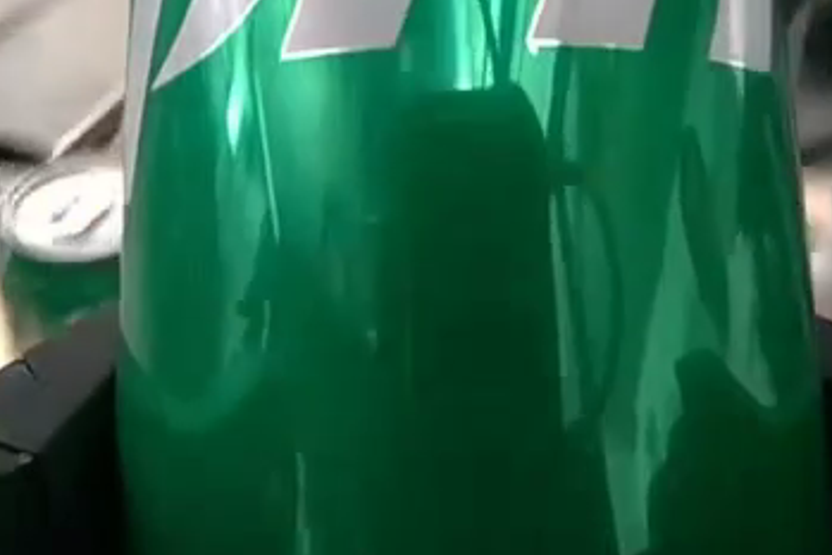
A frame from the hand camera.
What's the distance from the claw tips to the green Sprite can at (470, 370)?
0.052 meters

